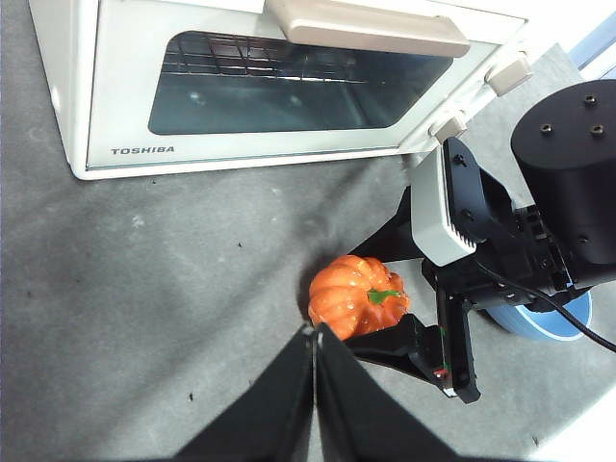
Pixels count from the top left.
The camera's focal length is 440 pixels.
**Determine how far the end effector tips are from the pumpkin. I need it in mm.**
198

